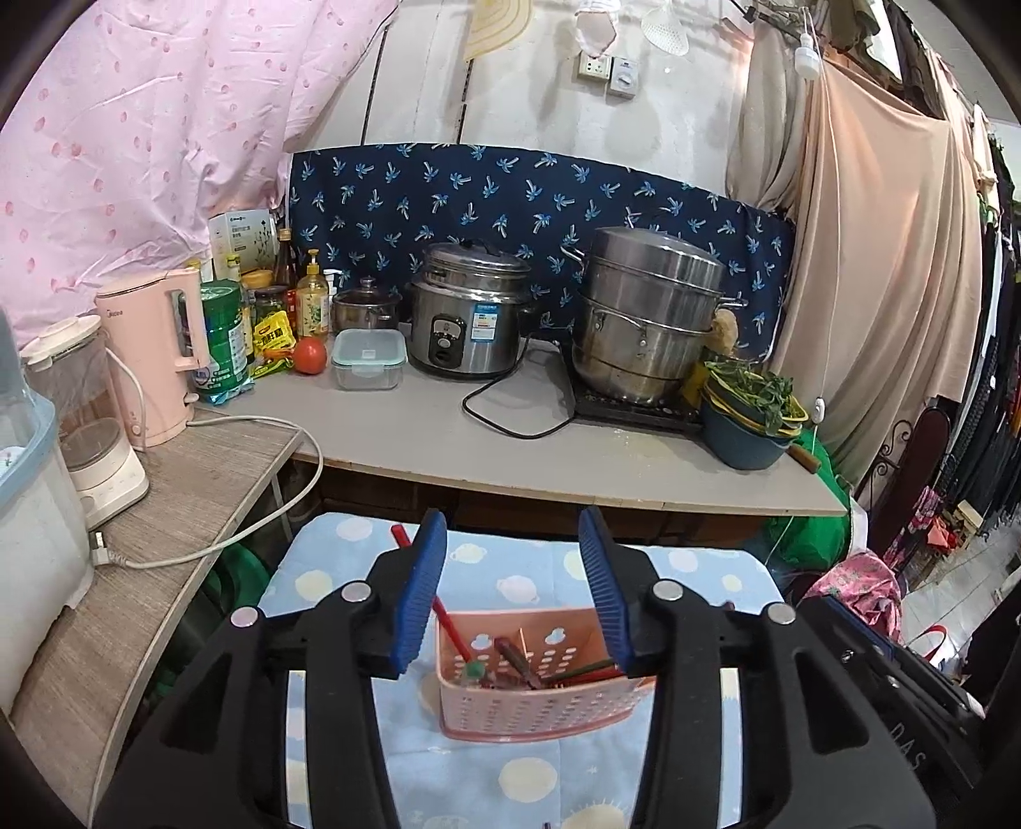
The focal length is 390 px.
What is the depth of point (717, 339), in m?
0.792
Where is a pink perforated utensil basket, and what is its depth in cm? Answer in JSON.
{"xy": [561, 640], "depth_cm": 27.6}
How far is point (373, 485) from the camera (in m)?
0.652
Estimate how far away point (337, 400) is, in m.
0.668
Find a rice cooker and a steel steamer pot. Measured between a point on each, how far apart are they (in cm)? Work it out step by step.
Rice cooker: at (473, 315), depth ≈ 73.5 cm
Steel steamer pot: at (650, 289), depth ≈ 62.9 cm
Gap across the image ≈ 31.7 cm
Depth gap = 73.5 - 62.9 = 10.6 cm
Total distance = √(gap across the image² + depth gap²) = √(31.7² + 10.6²) = 33.4 cm
